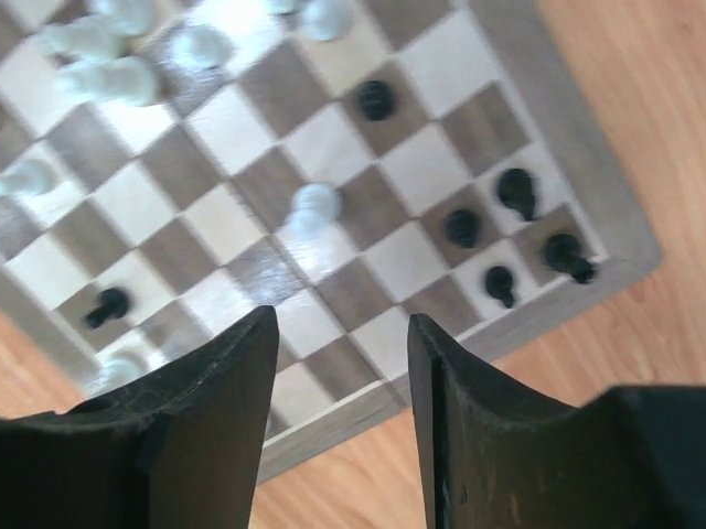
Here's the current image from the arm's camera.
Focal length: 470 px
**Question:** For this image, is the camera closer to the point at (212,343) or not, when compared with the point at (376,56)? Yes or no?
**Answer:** Yes.

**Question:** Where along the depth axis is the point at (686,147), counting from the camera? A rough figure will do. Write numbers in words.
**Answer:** Nine inches.

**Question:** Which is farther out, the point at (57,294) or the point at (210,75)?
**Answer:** The point at (57,294).

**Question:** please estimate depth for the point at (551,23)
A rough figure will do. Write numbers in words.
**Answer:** Eight inches.

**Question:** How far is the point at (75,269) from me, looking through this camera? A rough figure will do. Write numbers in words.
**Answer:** Nine inches.

